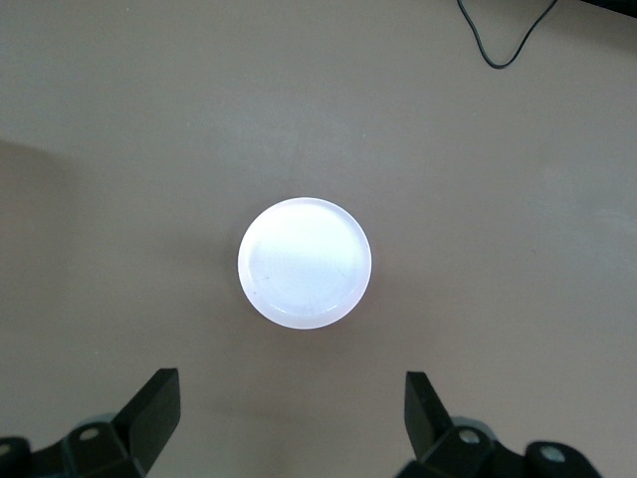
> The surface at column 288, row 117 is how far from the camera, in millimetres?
528 mm
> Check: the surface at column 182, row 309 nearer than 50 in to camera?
yes
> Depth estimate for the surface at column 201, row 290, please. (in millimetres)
549 mm
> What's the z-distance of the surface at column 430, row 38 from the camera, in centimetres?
52.8 cm
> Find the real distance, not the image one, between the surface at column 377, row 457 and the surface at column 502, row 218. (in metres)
0.412 m
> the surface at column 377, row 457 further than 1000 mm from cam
no
